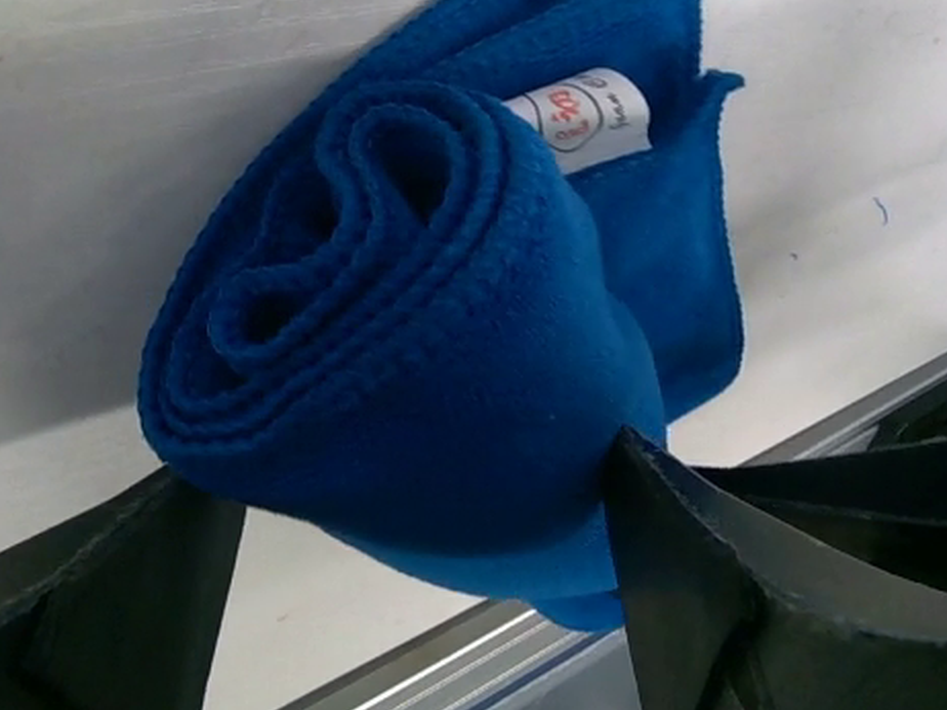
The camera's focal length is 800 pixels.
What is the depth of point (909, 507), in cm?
14.9
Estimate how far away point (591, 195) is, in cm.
15.4
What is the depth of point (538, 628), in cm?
33.7
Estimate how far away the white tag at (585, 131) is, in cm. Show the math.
Physical size ≈ 1.6 cm
Edges: (568, 80), (596, 163)
Apparent size = sqrt((596 - 568)^2 + (163 - 80)^2) = 88 px
Distance from the camera = focal length * physical size / apparent size = 800 * 1.6 / 88 = 14.5 cm
